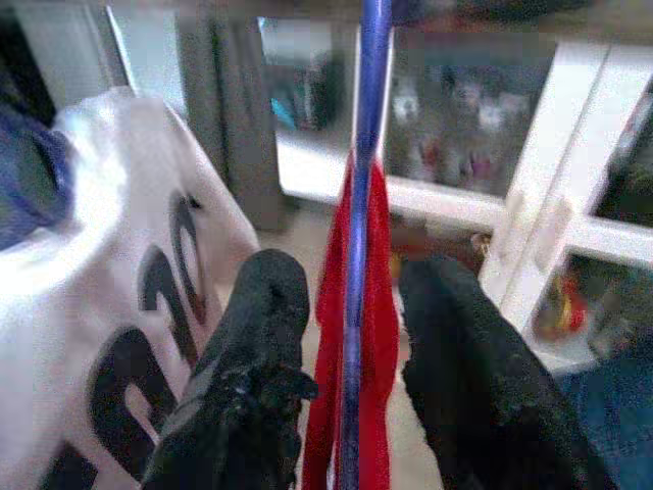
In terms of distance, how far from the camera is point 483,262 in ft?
2.548

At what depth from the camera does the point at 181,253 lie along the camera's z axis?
0.330 meters

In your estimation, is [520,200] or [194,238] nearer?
[194,238]

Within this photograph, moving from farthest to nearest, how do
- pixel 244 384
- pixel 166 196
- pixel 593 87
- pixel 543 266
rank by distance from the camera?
pixel 543 266
pixel 593 87
pixel 166 196
pixel 244 384

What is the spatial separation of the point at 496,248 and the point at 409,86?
31.2 cm

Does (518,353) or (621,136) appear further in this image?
(621,136)

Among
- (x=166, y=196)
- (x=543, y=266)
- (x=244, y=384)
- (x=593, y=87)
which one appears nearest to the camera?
(x=244, y=384)

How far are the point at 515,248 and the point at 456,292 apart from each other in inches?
27.17

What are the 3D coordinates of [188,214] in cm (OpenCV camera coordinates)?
(-11.7, -2.1, 35.1)

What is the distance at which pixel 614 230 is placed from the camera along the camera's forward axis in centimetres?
63.7

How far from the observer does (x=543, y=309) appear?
0.800 m

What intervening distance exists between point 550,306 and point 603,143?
0.343 metres

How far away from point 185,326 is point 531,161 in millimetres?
542

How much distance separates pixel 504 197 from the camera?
68.3 centimetres

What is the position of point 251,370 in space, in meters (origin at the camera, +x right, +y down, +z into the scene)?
(-0.012, 0.021, 0.065)

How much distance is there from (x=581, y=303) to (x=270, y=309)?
0.862 metres

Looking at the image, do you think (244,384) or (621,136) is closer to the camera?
(244,384)

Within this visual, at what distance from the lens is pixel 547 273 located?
708 millimetres

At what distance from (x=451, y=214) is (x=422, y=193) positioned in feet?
0.198

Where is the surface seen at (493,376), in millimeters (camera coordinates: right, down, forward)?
(25, 21, 63)

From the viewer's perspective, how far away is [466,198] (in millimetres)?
690

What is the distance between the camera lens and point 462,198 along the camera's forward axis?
0.690m

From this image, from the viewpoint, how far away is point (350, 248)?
0.089 metres
